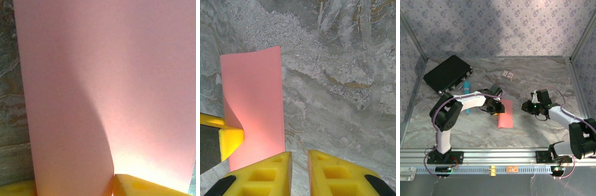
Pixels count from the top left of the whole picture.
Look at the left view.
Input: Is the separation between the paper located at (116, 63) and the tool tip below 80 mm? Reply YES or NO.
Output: YES
